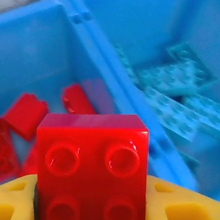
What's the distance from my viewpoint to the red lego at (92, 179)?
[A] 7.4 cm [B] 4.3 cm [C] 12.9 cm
[A] 7.4 cm
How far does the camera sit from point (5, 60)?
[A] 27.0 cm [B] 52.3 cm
[A] 27.0 cm
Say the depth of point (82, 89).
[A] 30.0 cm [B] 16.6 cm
[A] 30.0 cm
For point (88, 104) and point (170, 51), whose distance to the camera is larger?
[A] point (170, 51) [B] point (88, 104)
[A] point (170, 51)
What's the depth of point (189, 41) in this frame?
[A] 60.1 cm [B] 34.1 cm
[B] 34.1 cm
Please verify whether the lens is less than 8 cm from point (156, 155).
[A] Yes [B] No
[B] No
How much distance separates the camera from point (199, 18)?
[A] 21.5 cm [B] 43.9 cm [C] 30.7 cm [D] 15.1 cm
[C] 30.7 cm
